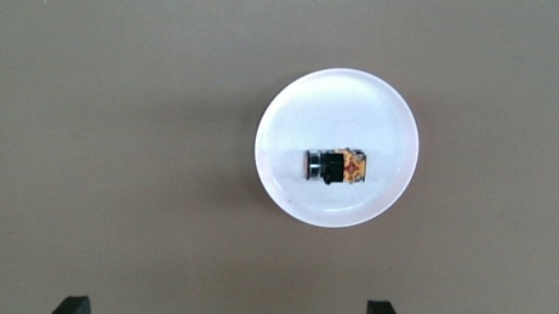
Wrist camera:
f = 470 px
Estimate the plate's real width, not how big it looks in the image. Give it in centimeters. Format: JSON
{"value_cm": 18.6}
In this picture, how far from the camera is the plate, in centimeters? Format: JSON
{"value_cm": 53.5}
